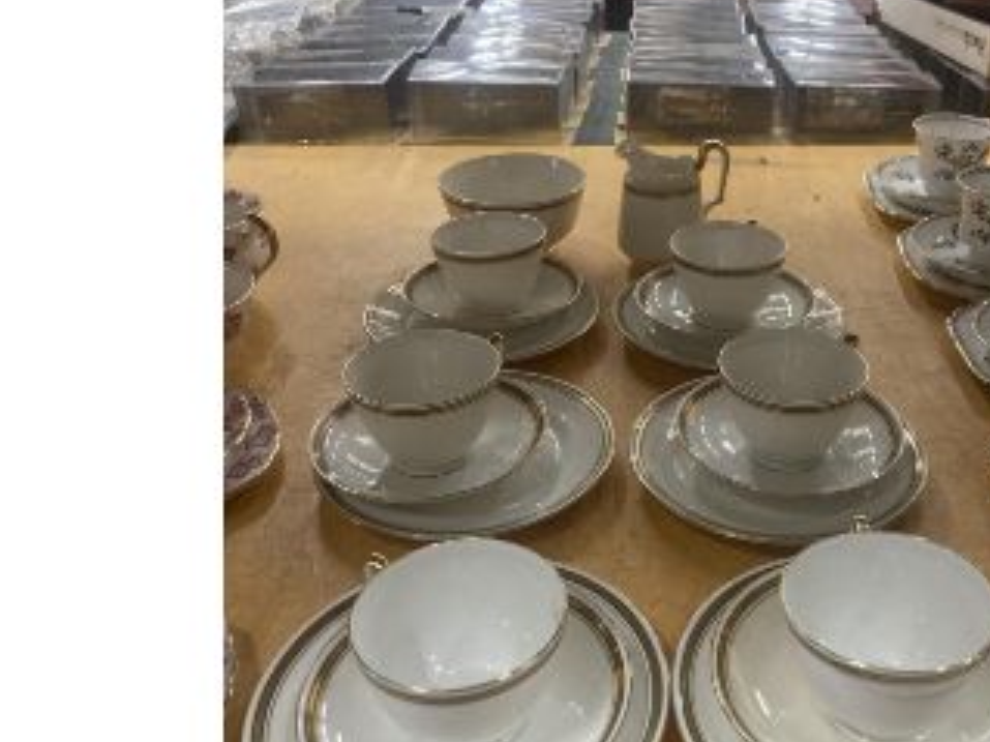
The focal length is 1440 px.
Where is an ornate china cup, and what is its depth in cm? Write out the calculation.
Location: (886, 628)
Edge pixels: (827, 541), (932, 718)
Size in the image = sqrt((932 - 827)^2 + (718 - 541)^2) = 206 px
Actual size ≈ 8.8 cm
Depth = focal length * actual size / size in the image = 1440 * 8.8 / 206 = 61.5 cm
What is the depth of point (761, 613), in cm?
62.8
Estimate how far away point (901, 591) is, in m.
0.63
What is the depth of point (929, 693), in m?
0.54
